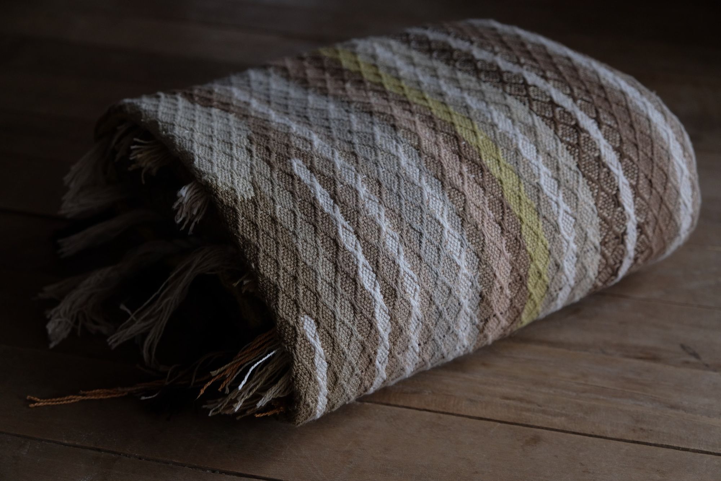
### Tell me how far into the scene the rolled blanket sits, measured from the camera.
61.4 cm

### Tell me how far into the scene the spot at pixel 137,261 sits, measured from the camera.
69.8 cm

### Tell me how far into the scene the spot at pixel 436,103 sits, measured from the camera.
68.4 cm

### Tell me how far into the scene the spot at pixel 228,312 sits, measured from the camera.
65.1 cm

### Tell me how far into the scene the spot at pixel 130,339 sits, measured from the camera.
68.5 cm

